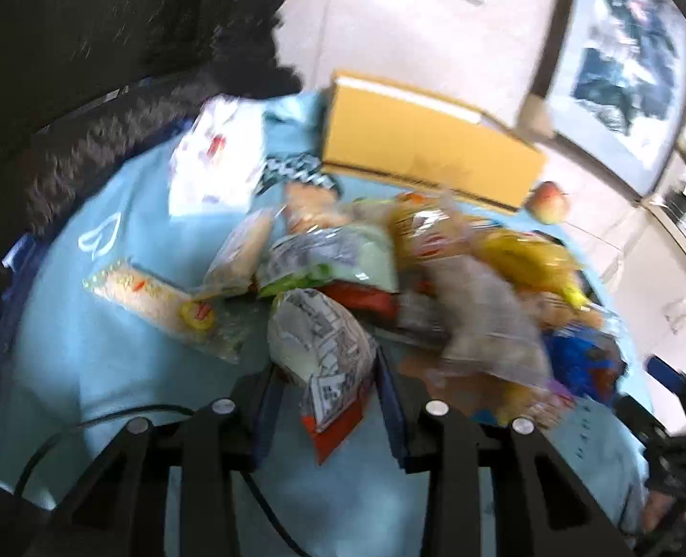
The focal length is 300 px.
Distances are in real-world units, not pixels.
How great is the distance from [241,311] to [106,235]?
0.144 meters

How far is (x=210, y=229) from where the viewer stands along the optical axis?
0.250 m

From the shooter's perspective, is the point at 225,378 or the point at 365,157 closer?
the point at 225,378

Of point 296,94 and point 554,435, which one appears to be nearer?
point 554,435

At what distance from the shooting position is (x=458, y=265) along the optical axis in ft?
0.605

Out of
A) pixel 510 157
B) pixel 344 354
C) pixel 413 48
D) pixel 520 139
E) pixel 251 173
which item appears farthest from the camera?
pixel 413 48

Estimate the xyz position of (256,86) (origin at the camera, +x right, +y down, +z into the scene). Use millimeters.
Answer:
(-156, -357, 445)

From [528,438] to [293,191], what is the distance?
0.861 feet

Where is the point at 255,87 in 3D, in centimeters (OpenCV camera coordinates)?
(-15.7, -35.5, 44.6)

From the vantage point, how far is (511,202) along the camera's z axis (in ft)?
1.320

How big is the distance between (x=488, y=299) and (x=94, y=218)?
1.028 feet

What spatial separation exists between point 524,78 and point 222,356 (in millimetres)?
762

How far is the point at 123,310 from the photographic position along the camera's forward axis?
16.5cm

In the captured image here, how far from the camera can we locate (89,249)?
17.6cm

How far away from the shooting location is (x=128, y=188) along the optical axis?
0.226 m

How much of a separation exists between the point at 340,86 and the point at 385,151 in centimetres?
10.2

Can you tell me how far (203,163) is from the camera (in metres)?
0.237

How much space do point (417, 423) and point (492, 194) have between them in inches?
16.34

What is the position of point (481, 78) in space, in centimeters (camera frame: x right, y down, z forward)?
(30.8, -43.4, 48.1)

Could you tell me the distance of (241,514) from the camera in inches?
4.22

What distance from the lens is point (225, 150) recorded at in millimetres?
258

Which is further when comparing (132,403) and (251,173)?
(251,173)

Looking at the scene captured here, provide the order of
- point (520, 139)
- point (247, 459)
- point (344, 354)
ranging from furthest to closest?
1. point (520, 139)
2. point (344, 354)
3. point (247, 459)
